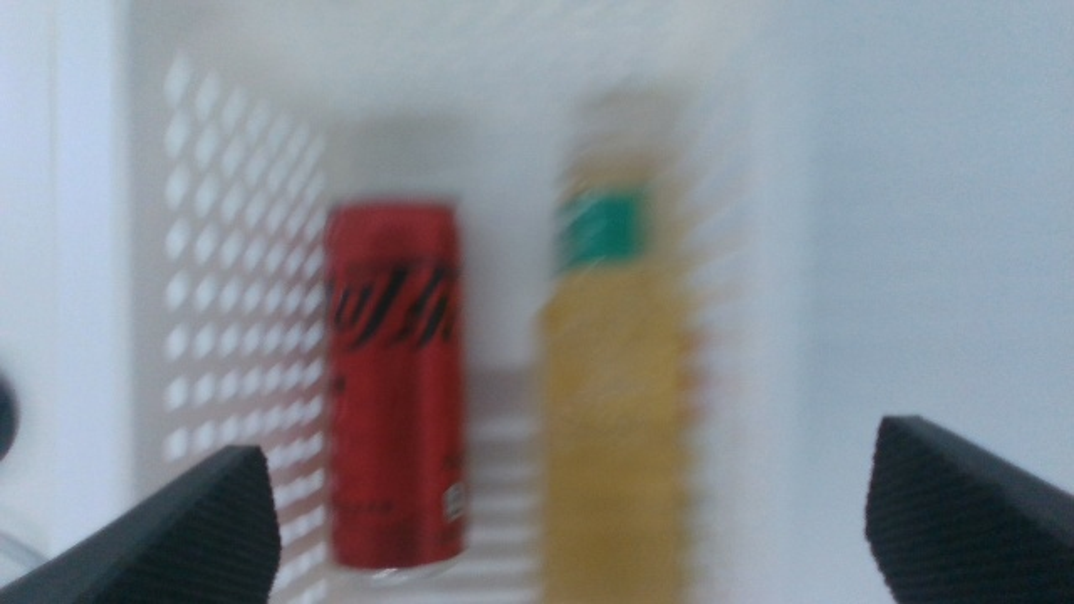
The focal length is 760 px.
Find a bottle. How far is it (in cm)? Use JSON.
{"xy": [613, 317], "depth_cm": 27.8}
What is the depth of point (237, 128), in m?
0.259
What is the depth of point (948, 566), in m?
0.080
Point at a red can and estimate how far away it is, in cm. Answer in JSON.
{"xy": [393, 235], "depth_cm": 27.8}
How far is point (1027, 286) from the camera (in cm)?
34.2
